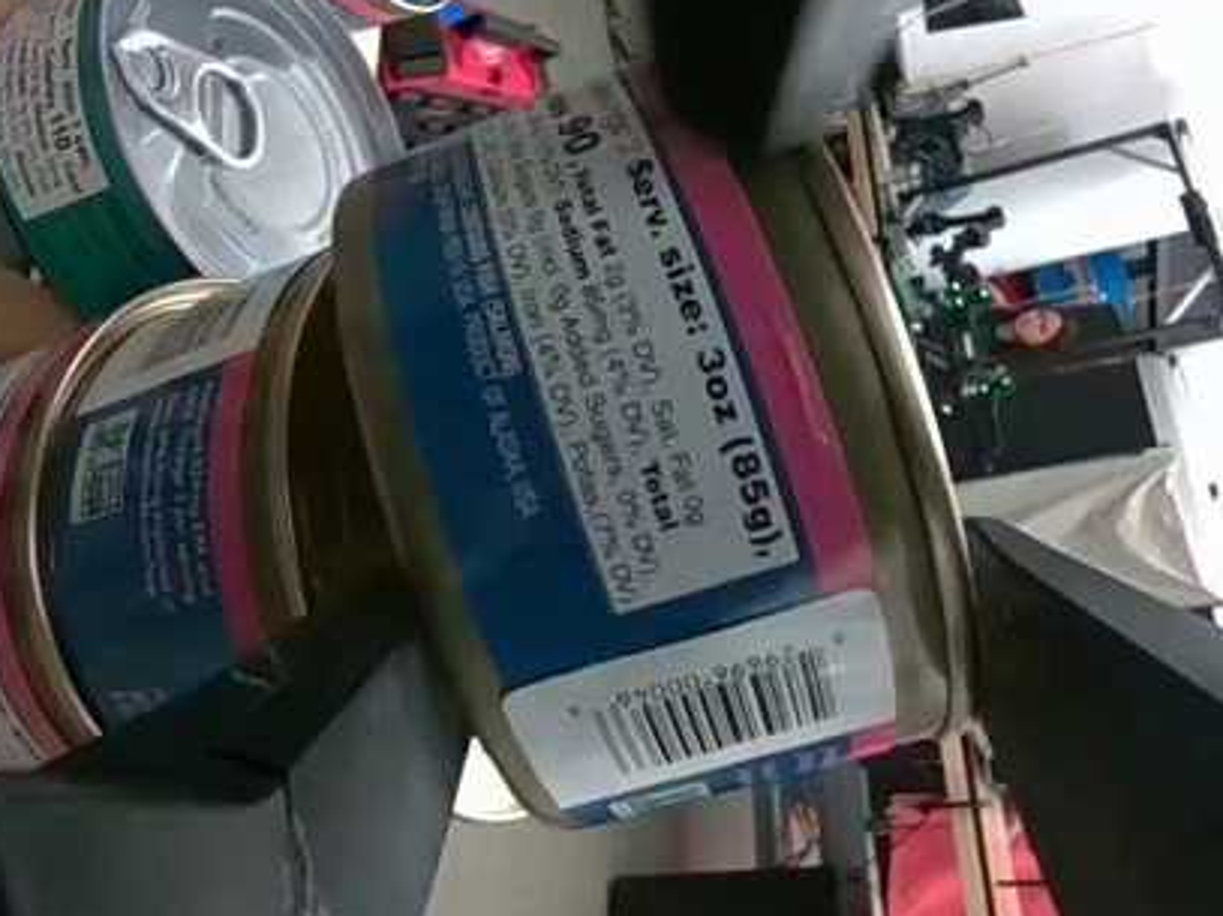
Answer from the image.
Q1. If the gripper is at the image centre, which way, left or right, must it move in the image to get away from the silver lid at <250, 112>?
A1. right

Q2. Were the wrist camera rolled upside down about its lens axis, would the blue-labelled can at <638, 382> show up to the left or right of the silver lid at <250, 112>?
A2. left

